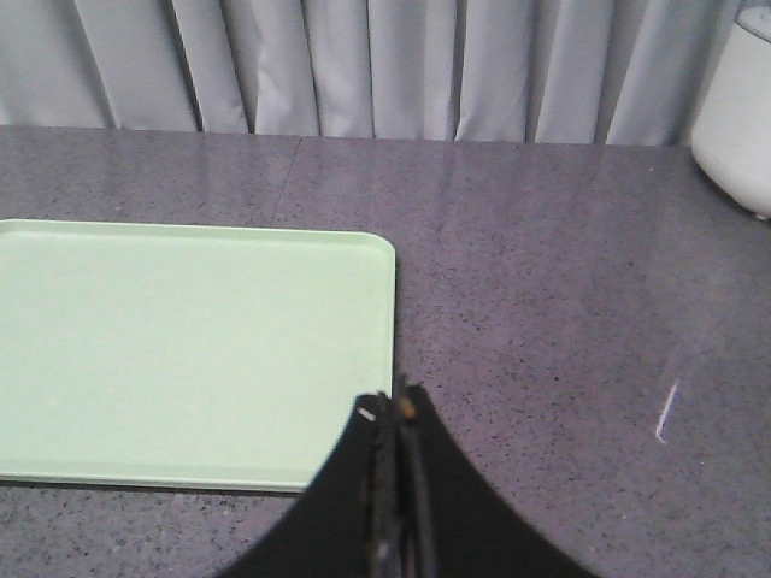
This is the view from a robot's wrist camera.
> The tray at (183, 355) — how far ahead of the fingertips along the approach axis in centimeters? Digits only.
27.1
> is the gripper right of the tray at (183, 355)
Yes.
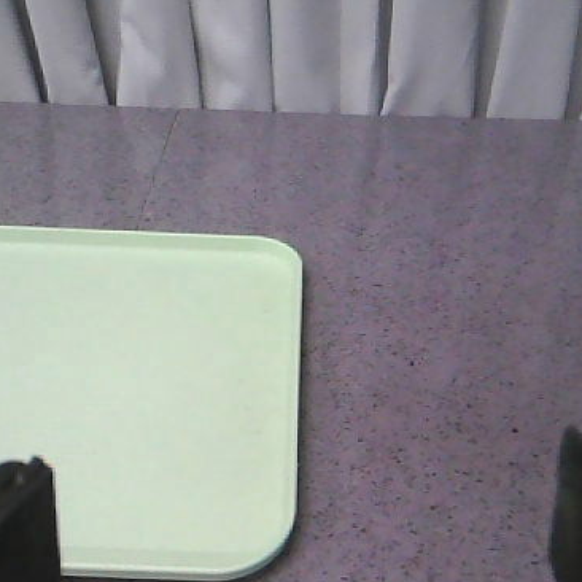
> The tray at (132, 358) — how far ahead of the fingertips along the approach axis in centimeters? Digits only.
30.5
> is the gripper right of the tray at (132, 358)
Yes.
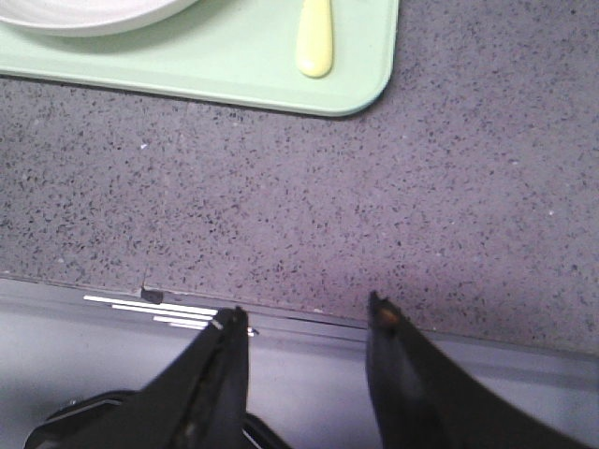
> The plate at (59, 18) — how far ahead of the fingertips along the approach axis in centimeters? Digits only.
22.9
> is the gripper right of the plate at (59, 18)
Yes.
